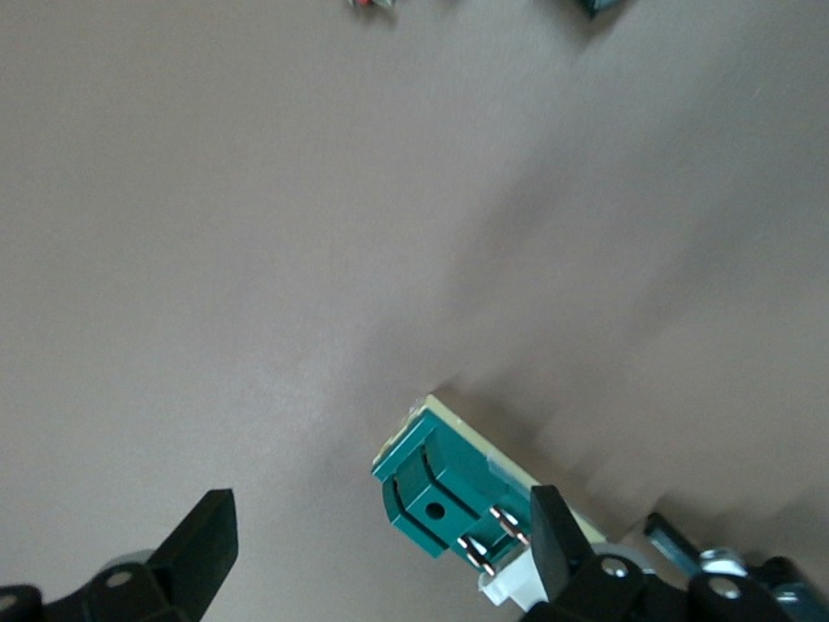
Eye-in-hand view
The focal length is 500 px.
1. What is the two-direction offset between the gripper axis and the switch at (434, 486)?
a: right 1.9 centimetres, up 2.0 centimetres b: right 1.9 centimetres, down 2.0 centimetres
b: right 1.9 centimetres, down 2.0 centimetres
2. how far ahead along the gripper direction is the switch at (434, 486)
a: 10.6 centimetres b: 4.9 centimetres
b: 4.9 centimetres
